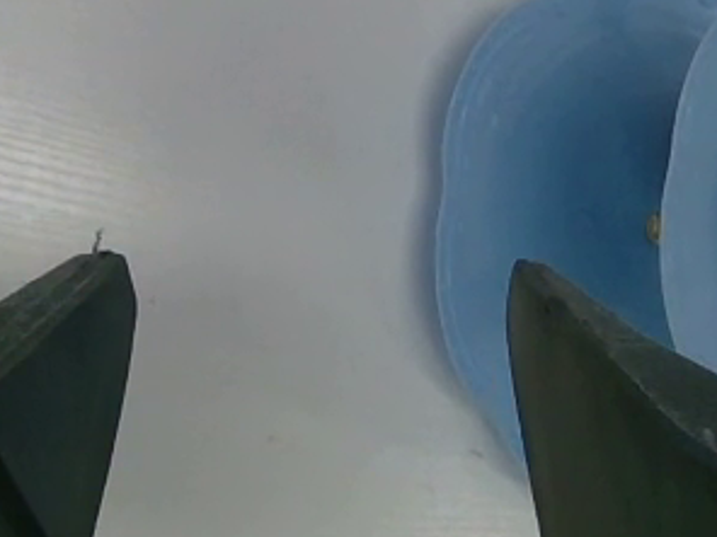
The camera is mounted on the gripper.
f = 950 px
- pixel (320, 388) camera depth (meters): 0.370
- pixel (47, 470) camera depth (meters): 0.110
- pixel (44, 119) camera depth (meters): 0.319
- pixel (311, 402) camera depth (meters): 0.369
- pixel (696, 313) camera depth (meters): 0.306
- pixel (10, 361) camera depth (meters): 0.098
